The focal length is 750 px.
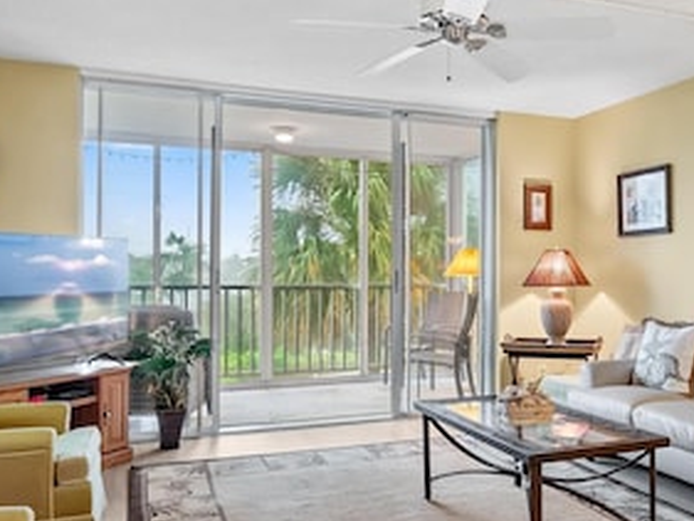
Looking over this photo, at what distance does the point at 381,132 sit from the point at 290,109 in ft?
2.43

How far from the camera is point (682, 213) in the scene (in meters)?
4.89

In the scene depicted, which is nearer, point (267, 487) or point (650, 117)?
point (267, 487)

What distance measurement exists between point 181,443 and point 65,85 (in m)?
2.42

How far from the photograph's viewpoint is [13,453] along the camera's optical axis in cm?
302

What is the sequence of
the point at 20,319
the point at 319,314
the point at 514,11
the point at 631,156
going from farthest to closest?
the point at 319,314 > the point at 631,156 > the point at 20,319 > the point at 514,11

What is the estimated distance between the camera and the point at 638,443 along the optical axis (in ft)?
9.17

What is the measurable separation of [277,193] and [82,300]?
1815 mm

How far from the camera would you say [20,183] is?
514 cm

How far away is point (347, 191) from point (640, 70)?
8.36 ft

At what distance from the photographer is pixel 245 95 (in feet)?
18.4

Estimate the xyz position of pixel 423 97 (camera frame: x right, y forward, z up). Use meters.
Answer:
(0.59, 5.62, 1.21)

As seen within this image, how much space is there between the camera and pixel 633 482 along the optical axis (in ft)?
12.4

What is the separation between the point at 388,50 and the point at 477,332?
8.70ft

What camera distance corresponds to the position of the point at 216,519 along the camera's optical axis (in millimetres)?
3645

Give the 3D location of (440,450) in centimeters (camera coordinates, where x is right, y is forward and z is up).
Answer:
(60, 465, -118)

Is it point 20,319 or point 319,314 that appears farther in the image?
point 319,314

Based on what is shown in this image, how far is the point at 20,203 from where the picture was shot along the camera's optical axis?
5142 mm

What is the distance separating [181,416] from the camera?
16.9 feet

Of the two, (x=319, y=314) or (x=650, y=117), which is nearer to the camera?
(x=650, y=117)

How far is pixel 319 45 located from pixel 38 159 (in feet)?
6.52

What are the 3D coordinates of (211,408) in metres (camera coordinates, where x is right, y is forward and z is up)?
(-0.91, 5.57, -1.05)

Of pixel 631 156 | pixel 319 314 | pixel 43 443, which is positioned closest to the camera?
pixel 43 443
